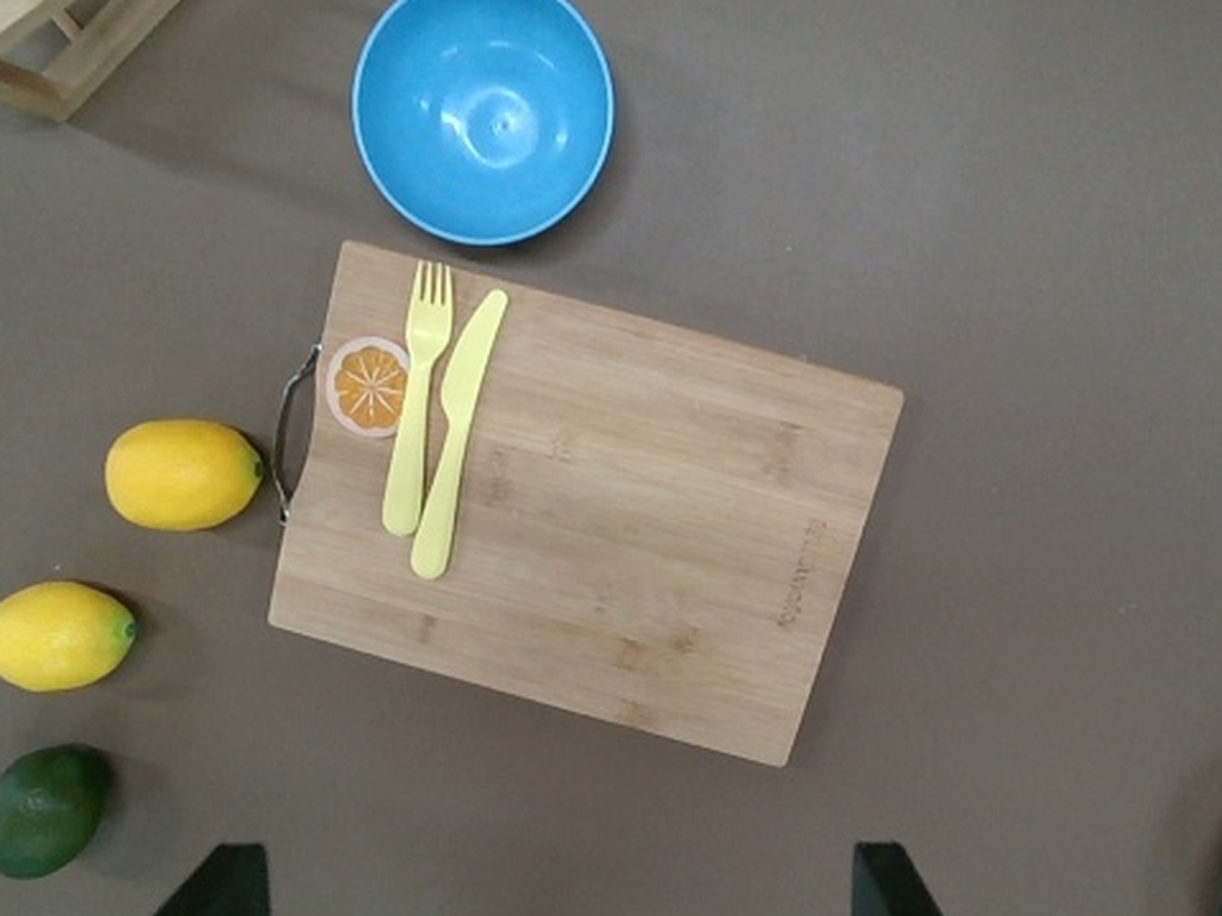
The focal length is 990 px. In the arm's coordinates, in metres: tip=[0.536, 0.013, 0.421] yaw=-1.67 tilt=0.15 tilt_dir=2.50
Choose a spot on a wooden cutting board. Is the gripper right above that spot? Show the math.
Wooden cutting board: pixel (672, 480)
Spot straight below the gripper: (664, 439)
Error right in the image ≈ 0.004 m
Error up in the image ≈ -0.024 m
Image right, in the arm's axes = (cos(yaw), sin(yaw)) = (cos(-1.67), sin(-1.67)) = (-0.099, -0.995)
Image up, in the arm's axes = (-sin(yaw), cos(yaw)) = (0.995, -0.099)
Move = error right · image right + error up · image up = 0.004 · (-0.099, -0.995) + (-0.024) · (0.995, -0.099) = (-0.024, -0.002) m
Target = tip + move = (0.536, 0.013) + (-0.024, -0.002) = (0.512, 0.011) m
Distance to move = √((-0.024)² + (-0.002)²) = 0.024 m
Lined up (within 0.02 m)? 0.024 ≥ 0.02, so no
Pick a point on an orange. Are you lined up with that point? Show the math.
Orange: pixel (366, 384)
Spot straight below the gripper: (664, 439)
Error right in the image ≈ -0.170 m
Error up in the image ≈ 0.036 m
Image right, in the arm's axes = (cos(yaw), sin(yaw)) = (cos(-1.67), sin(-1.67)) = (-0.099, -0.995)
Image up, in the arm's axes = (-sin(yaw), cos(yaw)) = (0.995, -0.099)
Move = error right · image right + error up · image up = -0.170 · (-0.099, -0.995) + 0.036 · (0.995, -0.099) = (0.053, 0.166) m
Target = tip + move = (0.536, 0.013) + (0.053, 0.166) = (0.589, 0.179) m
Distance to move = √(0.053² + 0.166²) = 0.174 m
Lined up (within 0.02 m)? 0.174 ≥ 0.02, so no
